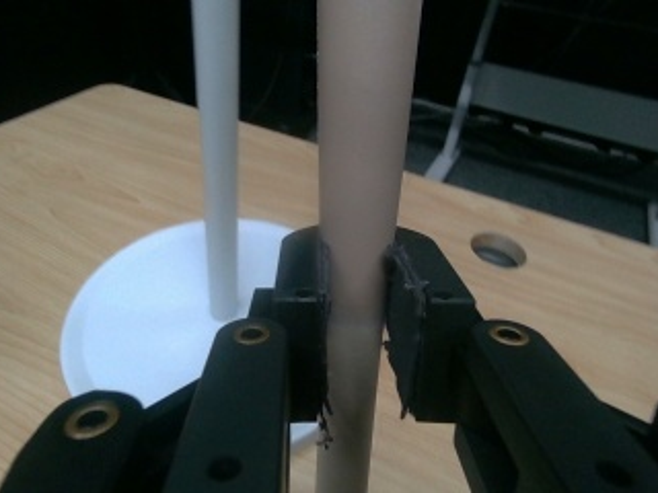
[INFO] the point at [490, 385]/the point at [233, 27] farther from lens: point at [233, 27]
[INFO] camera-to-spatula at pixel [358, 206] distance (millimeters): 83
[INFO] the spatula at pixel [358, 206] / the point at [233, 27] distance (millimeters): 138
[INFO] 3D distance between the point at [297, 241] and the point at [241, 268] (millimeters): 260
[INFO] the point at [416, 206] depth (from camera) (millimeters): 453
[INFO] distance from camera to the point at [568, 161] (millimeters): 1951
